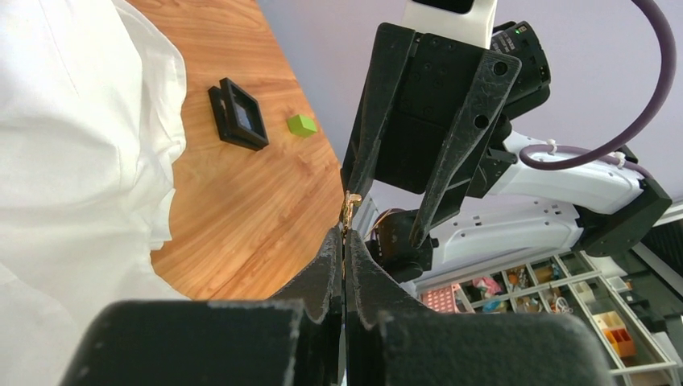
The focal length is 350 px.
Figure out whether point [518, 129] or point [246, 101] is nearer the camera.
Point [246, 101]
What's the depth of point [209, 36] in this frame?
460mm
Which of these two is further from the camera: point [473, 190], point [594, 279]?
Point [594, 279]
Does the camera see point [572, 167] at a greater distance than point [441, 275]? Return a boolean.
False
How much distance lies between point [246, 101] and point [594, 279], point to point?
4967mm
